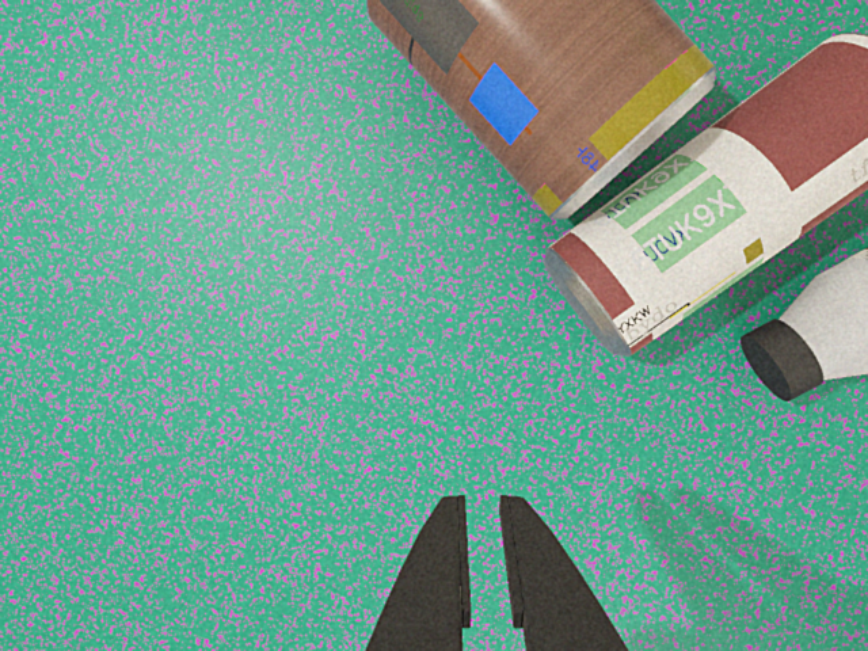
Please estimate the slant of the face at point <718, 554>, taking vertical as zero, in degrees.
90 deg

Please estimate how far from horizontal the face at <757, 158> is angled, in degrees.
20 deg

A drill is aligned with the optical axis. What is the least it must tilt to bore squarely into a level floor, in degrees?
7 deg

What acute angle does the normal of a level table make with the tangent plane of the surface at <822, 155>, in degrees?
84 deg

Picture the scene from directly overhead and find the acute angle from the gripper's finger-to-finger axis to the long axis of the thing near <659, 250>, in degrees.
37 deg

